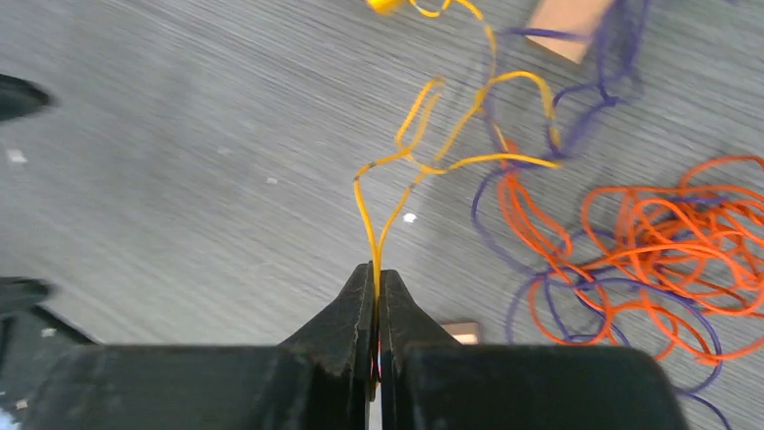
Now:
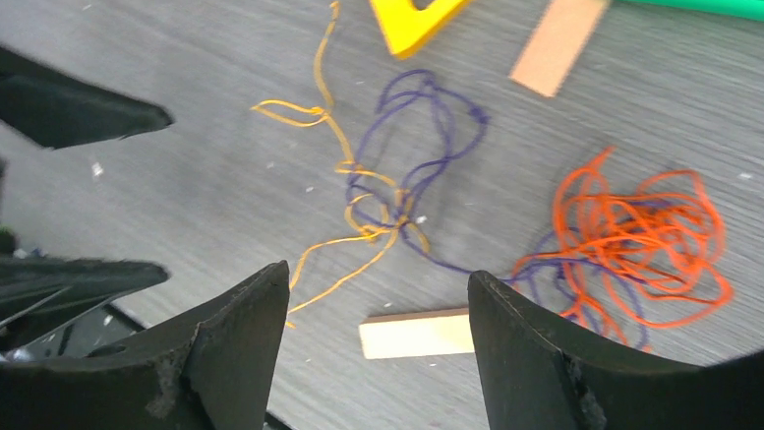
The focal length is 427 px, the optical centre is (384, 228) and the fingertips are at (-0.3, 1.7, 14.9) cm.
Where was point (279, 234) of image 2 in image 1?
[239, 235]
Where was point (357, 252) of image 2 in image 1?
[334, 257]
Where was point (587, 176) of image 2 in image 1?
[617, 163]
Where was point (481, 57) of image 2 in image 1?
[485, 9]
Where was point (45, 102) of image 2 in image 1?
out of view
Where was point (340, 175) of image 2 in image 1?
[309, 164]
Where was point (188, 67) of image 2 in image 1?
[114, 26]
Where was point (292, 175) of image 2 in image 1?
[250, 163]
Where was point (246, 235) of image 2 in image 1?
[199, 236]
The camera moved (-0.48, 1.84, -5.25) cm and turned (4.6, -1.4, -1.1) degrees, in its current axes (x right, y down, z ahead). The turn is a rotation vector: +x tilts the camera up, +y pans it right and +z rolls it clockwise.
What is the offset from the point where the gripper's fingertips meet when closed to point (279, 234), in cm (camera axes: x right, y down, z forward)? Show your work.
Match in image 1: (239, 235)
Lens distortion: small
Without the rotation = (239, 235) rotated by (-4.6, 1.4, 1.1) degrees = (250, 267)
Disparity in y = 267 - 234 = 33 px
Pixels from centre = 267 - 228 = 39 px
Depth = (focal length * move down - pixels from centre * move ahead) / disparity = (427 * 1.84 - 39 * (-5.25)) / 33 = (785.68 - (-204.75)) / 33 = 990.43 / 33 = 30.0 cm
Right of the camera = (x - centre x) * depth / focal length = (279 - 384) * 30.0 / 427 = -7.4 cm
Down from the camera = (y - centre y) * depth / focal length = (234 - 228) * 30.0 / 427 = 0.4 cm
From the fingertips = (right, down, depth) - fingertips = (-7.4, 0.4, 30.0) - (-0.3, 1.7, 14.9) = (-7.1, -1.3, 15.1) cm
Would the fingertips close on that exact spot? no
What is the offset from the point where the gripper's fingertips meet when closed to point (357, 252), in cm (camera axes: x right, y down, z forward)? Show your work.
Match in image 1: (334, 257)
Lens distortion: small
Without the rotation = (334, 257) rotated by (-4.6, 1.4, 1.1) degrees = (343, 291)
Disparity in y = 291 - 252 = 39 px
Pixels from centre = 291 - 228 = 63 px
Depth = (focal length * move down - pixels from centre * move ahead) / disparity = (427 * 1.84 - 63 * (-5.25)) / 39 = (785.68 - (-330.75)) / 39 = 1116.43 / 39 = 28.6 cm
Right of the camera = (x - centre x) * depth / focal length = (357 - 384) * 28.6 / 427 = -1.8 cm
Down from the camera = (y - centre y) * depth / focal length = (252 - 228) * 28.6 / 427 = 1.6 cm
From the fingertips = (right, down, depth) - fingertips = (-1.8, 1.6, 28.6) - (-0.3, 1.7, 14.9) = (-1.5, -0.1, 13.7) cm
Would the fingertips close on that exact spot? no
